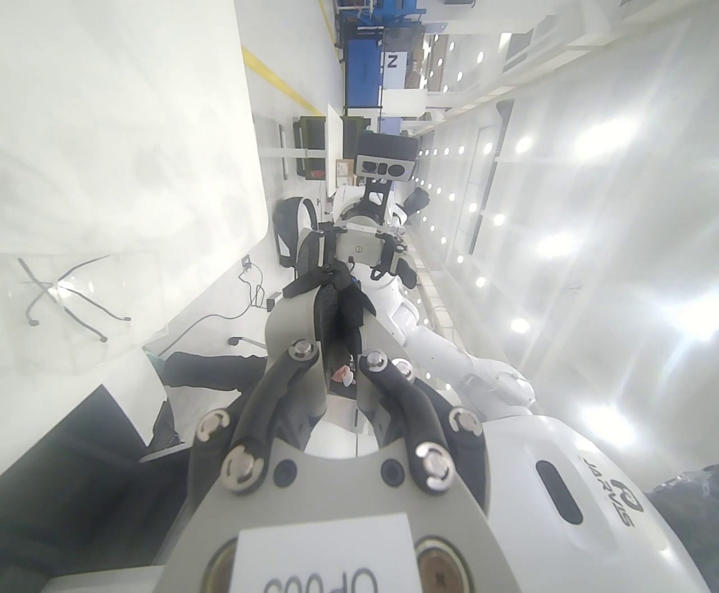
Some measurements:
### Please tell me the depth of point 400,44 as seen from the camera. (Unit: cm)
459cm

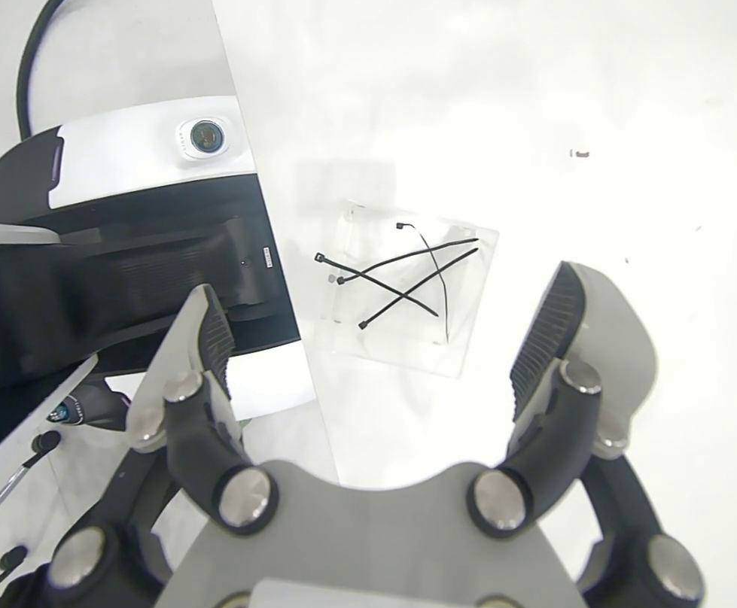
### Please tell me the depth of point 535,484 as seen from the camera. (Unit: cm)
7cm

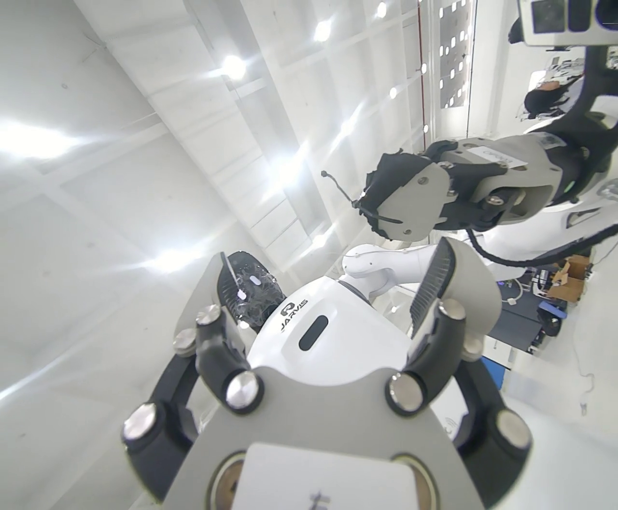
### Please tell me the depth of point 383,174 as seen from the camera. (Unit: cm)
13cm

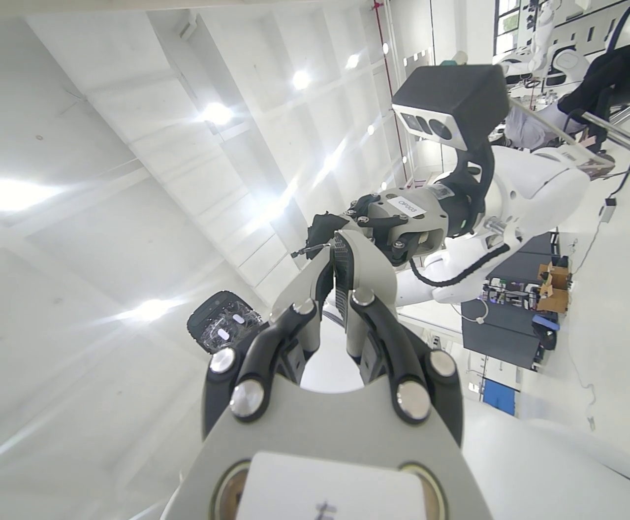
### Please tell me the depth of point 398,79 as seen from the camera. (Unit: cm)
582cm

